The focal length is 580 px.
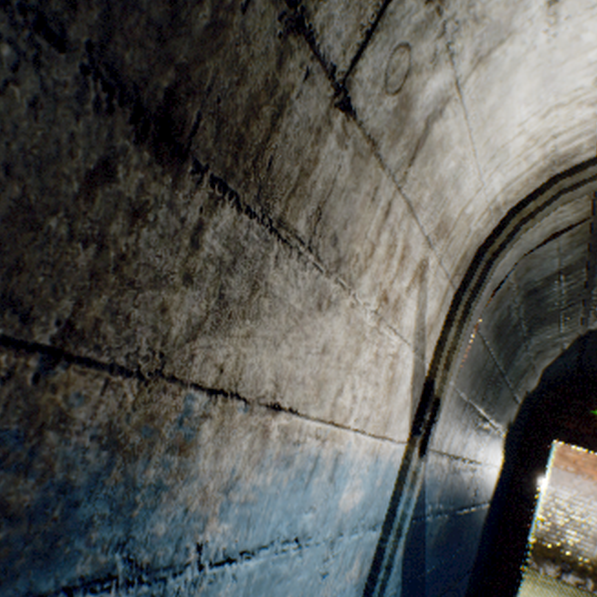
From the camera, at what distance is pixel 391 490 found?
7.74 feet

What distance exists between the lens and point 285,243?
1187mm

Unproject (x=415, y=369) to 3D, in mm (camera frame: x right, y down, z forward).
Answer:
(446, 274, 2281)

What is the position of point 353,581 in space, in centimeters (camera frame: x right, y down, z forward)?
(20, 104, 216)

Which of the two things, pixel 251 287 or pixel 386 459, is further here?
pixel 386 459

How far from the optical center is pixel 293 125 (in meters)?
1.10

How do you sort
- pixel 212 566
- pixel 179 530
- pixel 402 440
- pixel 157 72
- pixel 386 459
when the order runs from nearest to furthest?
pixel 157 72 < pixel 179 530 < pixel 212 566 < pixel 386 459 < pixel 402 440

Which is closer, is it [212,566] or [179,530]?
[179,530]

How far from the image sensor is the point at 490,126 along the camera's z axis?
1.92 m

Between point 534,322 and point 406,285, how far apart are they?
2711mm

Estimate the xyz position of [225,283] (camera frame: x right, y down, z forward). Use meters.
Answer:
(-0.13, -0.03, 1.03)

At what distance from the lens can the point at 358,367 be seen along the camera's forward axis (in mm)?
1721

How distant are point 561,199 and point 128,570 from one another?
231cm

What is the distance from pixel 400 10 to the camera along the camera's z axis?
1270mm

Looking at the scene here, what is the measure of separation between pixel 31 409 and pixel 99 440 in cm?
14

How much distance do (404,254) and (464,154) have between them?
39 cm

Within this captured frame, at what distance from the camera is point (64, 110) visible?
0.67 metres

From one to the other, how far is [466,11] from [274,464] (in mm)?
1190

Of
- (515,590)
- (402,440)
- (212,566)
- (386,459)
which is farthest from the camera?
(515,590)

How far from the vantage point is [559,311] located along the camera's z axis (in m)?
4.31

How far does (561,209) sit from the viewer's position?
2803 mm

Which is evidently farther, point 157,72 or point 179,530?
point 179,530

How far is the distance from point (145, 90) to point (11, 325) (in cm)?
35
